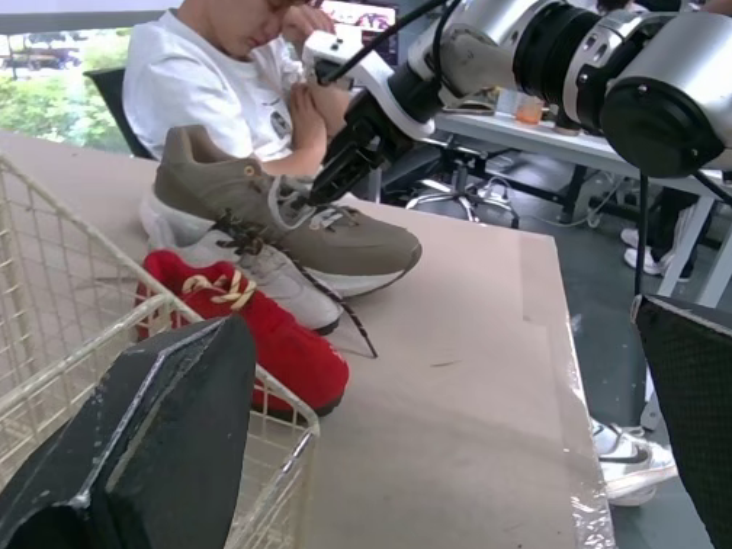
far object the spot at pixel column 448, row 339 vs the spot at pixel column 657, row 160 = the spot at pixel column 448, row 339
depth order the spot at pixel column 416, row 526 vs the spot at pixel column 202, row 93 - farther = the spot at pixel column 202, row 93
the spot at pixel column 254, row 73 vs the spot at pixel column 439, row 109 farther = the spot at pixel column 254, row 73
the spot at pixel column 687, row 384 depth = 8.3 cm
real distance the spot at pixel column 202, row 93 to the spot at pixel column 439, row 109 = 57.3 cm
